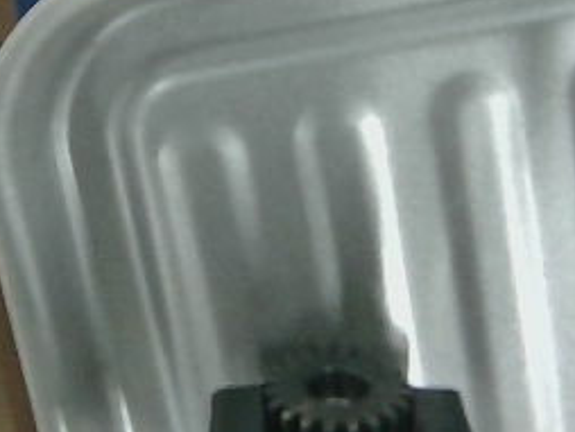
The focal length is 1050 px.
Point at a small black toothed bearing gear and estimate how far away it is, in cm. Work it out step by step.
Pixel: (336, 399)
Edge pixels: (265, 421), (410, 421)
Apparent span = 410 - 265 = 145 px
True span ≈ 2.0 cm
Depth = focal length × true span / apparent span = 1050 × 2.0 / 145 = 14.5 cm
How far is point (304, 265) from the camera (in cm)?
15.9
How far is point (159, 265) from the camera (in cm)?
15.9
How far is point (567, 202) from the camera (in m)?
0.156
